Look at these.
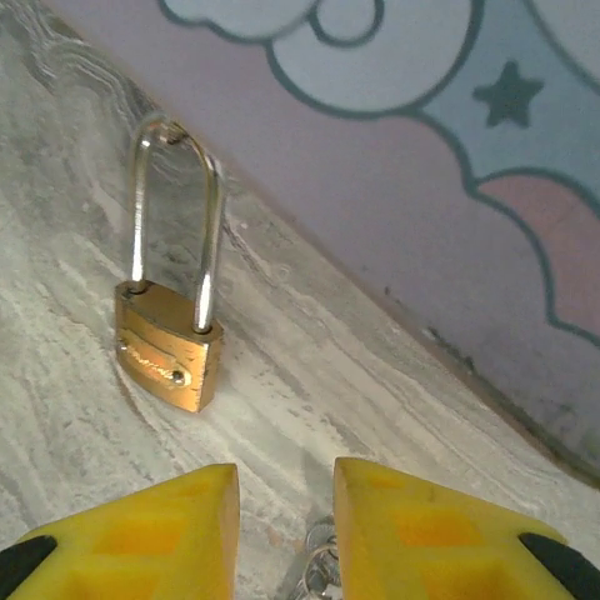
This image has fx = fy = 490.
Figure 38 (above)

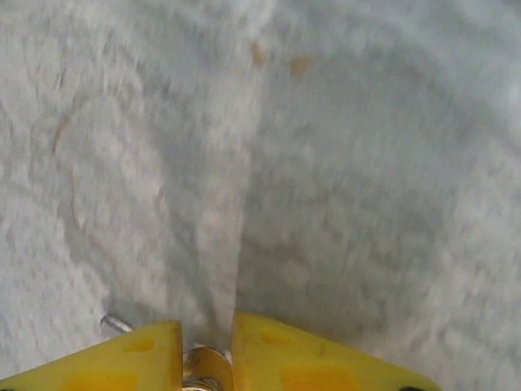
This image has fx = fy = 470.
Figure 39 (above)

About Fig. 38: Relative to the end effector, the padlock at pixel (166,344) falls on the left.
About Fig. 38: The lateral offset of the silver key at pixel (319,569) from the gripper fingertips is 0.9 cm to the right.
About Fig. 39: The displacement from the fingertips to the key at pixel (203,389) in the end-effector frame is 0.1 cm to the left, 0.8 cm down and 0.5 cm back.
